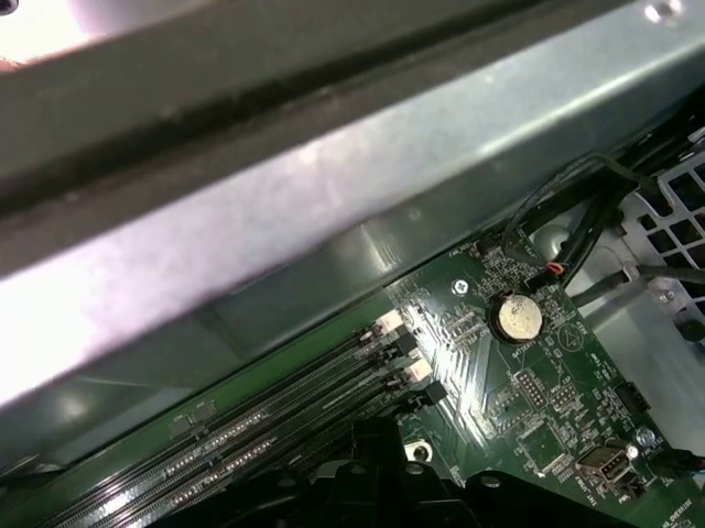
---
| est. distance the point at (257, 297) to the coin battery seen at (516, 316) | 0.13 m. |
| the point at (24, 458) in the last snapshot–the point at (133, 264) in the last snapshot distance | 0.15 m. |
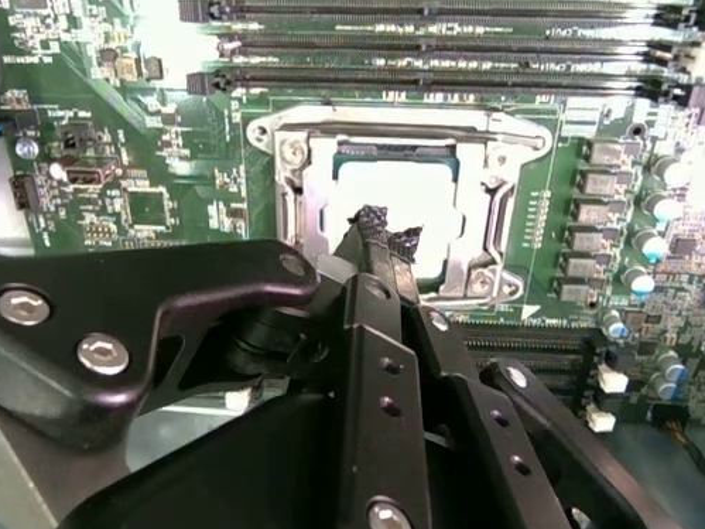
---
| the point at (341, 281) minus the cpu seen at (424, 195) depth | -0.07 m. |
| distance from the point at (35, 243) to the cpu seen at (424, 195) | 0.15 m. |
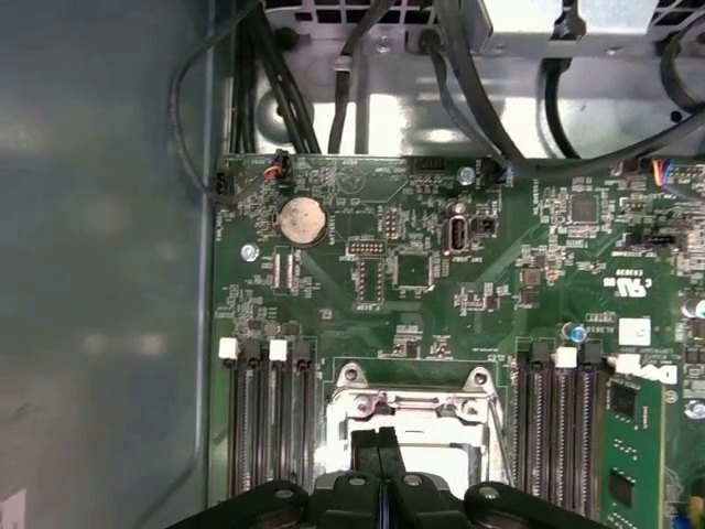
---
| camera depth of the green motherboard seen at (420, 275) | 0.19 m. |
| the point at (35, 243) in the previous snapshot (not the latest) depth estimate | 0.22 m. |
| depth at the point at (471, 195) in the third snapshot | 0.19 m. |
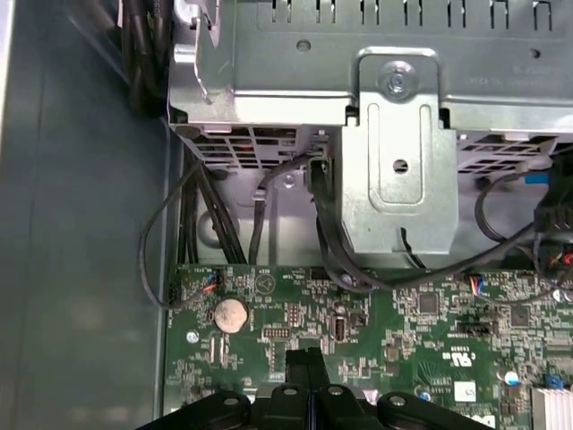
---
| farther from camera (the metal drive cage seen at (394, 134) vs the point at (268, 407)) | The metal drive cage seen at (394, 134). |
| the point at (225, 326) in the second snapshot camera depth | 0.11 m. |
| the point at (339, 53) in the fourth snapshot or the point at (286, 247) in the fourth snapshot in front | The point at (339, 53) in the fourth snapshot. |
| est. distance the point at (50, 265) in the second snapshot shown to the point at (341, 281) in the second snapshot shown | 0.06 m. |
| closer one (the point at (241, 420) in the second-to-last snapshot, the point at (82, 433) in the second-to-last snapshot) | The point at (82, 433) in the second-to-last snapshot. |
